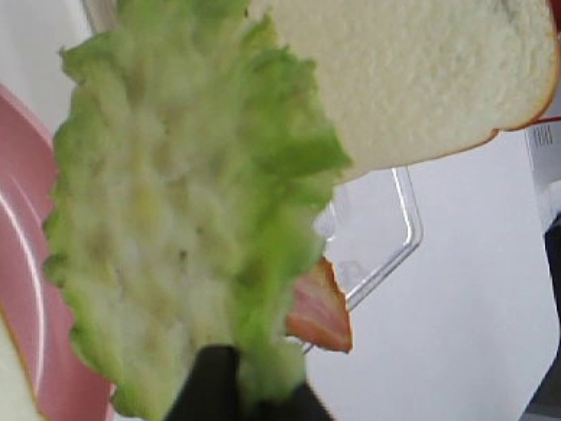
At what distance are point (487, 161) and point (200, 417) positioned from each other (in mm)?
522

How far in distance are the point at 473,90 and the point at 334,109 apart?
0.064 meters

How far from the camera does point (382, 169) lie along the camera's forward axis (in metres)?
0.389

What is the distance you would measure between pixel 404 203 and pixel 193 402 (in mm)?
307

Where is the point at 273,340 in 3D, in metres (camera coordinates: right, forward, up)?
(-0.001, 0.107, -0.020)

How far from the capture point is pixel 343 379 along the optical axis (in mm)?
422

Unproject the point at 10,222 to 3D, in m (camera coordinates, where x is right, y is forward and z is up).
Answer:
(-0.093, 0.241, -0.004)

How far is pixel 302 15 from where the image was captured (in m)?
0.341

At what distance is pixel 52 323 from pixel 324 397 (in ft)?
0.656

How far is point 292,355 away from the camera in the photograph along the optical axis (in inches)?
4.18

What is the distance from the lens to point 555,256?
9.680ft

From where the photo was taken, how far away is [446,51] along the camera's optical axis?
1.086 feet

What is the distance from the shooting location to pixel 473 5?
32.4 centimetres

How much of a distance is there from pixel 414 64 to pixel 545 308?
16.02 inches

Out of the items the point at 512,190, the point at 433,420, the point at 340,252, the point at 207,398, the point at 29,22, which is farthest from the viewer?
the point at 512,190

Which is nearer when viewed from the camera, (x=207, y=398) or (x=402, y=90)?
(x=207, y=398)

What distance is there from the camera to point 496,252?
589mm

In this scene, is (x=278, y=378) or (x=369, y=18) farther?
(x=369, y=18)

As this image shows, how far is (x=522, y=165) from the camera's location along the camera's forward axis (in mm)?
632

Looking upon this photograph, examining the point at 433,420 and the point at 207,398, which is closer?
the point at 207,398

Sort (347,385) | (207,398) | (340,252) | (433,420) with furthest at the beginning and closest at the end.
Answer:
(433,420) → (347,385) → (340,252) → (207,398)

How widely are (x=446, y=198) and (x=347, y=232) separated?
163 millimetres

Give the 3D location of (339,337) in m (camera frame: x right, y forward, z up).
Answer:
(0.021, 0.258, -0.046)
